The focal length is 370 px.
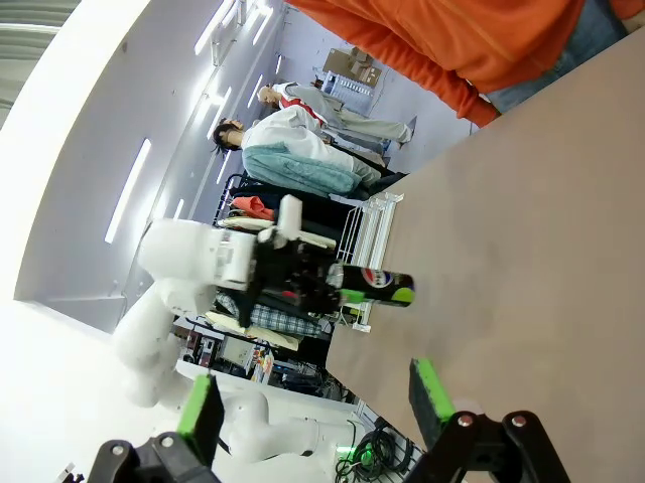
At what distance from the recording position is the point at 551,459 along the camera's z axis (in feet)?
0.227

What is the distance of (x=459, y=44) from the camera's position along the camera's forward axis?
1.568 feet

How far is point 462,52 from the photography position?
491 mm

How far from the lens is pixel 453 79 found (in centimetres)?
60.5

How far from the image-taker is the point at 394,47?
57.8cm

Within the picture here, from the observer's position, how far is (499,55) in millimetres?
462

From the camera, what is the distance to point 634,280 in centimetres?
25.0
